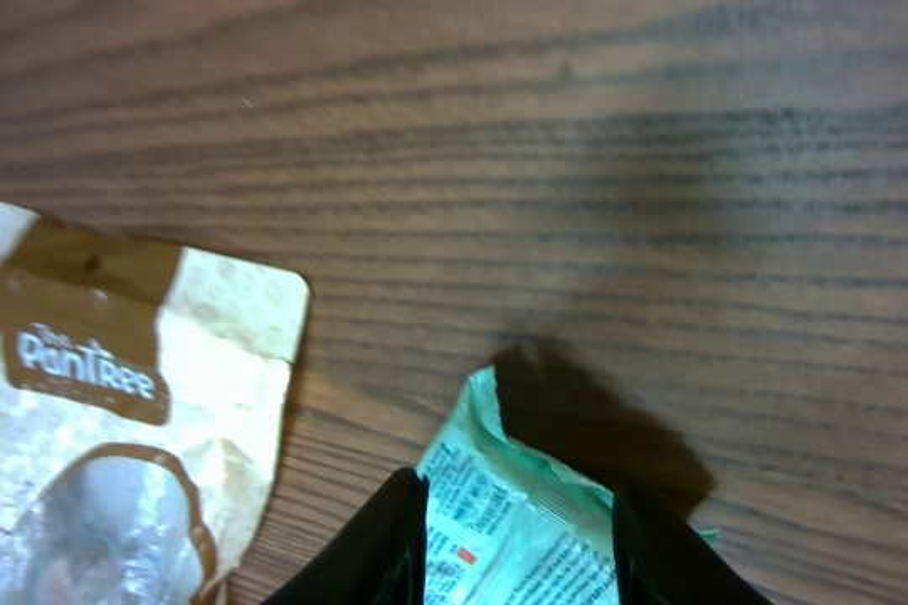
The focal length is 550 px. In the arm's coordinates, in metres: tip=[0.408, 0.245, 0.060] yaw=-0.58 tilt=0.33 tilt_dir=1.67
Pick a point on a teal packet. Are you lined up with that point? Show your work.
Teal packet: at (517, 511)
Where the gripper would land: (581, 382)
Offset right in the picture ≈ -0.010 m
Offset up in the picture ≈ -0.021 m
Picture right, in the arm's axes = (cos(yaw), sin(yaw)) = (cos(-0.58), sin(-0.58)) = (0.836, -0.548)
Picture up, in the arm's axes = (-sin(yaw), cos(yaw)) = (0.548, 0.836)
Move = offset right × picture right + offset up × picture up = -0.010 × (0.836, -0.548) + (-0.021) × (0.548, 0.836) = (-0.020, -0.012) m
New position = tip + move = (0.408, 0.245) + (-0.020, -0.012) = (0.388, 0.233) m
Distance to move = √((-0.020)² + (-0.012)²) = 0.023 m
Lined up (within 0.02 m)? 0.023 ≥ 0.02, so no
